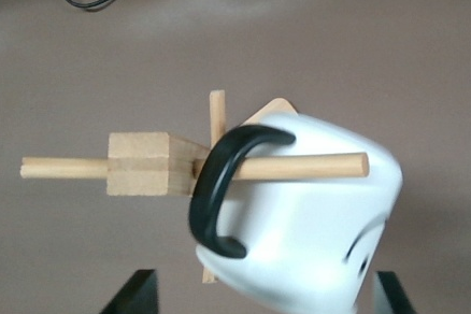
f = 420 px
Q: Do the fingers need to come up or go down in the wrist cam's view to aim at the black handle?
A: Up
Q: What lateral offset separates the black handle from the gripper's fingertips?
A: Left: 1.7 cm
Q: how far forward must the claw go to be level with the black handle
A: 1.6 cm
